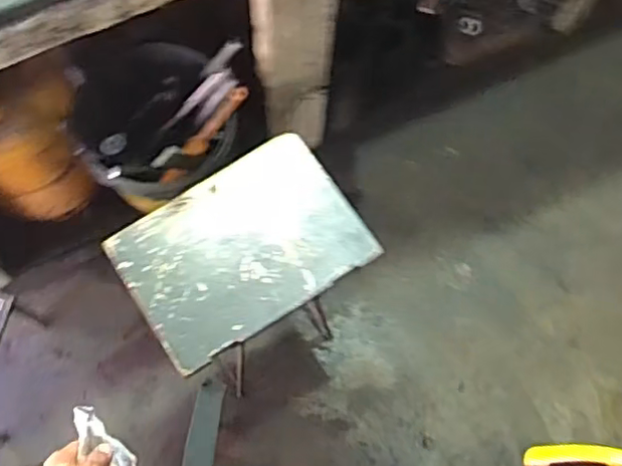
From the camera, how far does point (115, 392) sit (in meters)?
1.493

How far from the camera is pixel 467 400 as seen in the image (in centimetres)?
153.5

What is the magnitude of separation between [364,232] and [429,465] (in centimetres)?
69.9

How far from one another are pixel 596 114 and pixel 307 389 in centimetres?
105.3

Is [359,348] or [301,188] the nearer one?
[301,188]

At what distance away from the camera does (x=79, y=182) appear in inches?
54.13

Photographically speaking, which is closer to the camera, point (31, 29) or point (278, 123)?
point (31, 29)

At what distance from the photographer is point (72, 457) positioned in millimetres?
706

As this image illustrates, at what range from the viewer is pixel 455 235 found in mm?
1699

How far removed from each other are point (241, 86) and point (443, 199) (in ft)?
2.381

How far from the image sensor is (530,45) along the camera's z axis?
5.789 ft

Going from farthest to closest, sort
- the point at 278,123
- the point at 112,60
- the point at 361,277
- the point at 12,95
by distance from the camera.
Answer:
the point at 361,277, the point at 278,123, the point at 112,60, the point at 12,95

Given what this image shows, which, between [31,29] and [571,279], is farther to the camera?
[571,279]

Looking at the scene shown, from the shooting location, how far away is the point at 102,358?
1574 mm

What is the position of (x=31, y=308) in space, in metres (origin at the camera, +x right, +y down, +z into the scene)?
(-0.688, 0.187, 1.529)

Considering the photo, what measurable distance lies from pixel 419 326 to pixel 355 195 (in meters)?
0.391

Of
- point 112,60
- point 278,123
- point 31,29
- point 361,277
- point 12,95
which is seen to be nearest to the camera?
point 31,29

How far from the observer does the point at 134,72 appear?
130.6 centimetres

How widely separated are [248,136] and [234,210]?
1.164 ft

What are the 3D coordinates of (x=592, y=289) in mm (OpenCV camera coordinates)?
(719, 147, 1682)

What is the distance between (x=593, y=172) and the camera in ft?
5.694

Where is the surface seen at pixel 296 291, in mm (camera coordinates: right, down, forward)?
(-24, 98, 1062)

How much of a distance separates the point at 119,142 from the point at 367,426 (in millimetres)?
858
